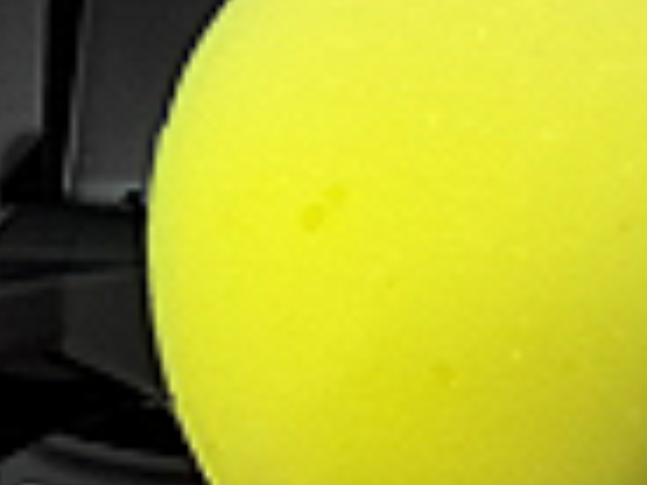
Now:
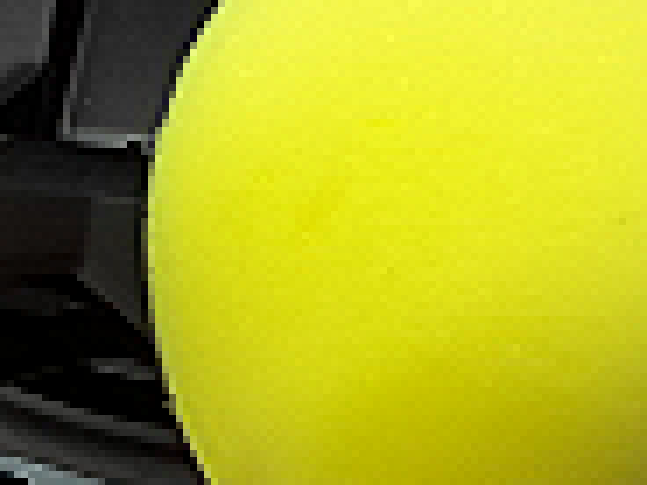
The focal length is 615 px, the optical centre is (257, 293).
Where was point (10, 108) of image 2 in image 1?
[14, 178]
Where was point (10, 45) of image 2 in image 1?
[8, 119]
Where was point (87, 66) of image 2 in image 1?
[82, 125]
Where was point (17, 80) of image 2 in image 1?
[16, 152]
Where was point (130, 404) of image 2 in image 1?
[154, 437]
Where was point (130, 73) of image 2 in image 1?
[120, 127]
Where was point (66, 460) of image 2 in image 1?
out of view
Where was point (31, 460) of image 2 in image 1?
out of view
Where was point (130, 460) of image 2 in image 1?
out of view
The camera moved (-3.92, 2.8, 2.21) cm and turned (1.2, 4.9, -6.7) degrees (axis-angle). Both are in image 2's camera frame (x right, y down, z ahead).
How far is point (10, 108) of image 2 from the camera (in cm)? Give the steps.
Same point in image 1: (14, 178)
Lens distortion: small
Corrected for the turn = (14, 178) rotated by (-1.2, -4.9, 6.7) degrees = (-33, 156)
Parallax in y = 156 - 108 = 48 px
Pixels from centre = 156 - 293 = -137 px
Depth = (focal length × move down - pixels from centre × move ahead) / parallax = (615 × 2.8 - (-137) × 2.21) / 48 = (1722 - (-302.77)) / 48 = 2024.77 / 48 = 42.2 cm
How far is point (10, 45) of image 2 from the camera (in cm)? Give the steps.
Same point in image 1: (8, 119)
Lens distortion: small
Corrected for the turn = (8, 119) rotated by (-1.2, -4.9, 6.7) degrees = (-31, 95)
Parallax in y = 95 - 45 = 50 px
Pixels from centre = 95 - 293 = -198 px
Depth = (focal length × move down - pixels from centre × move ahead) / parallax = (615 × 2.8 - (-198) × 2.21) / 50 = (1722 - (-437.58)) / 50 = 2159.58 / 50 = 43.2 cm
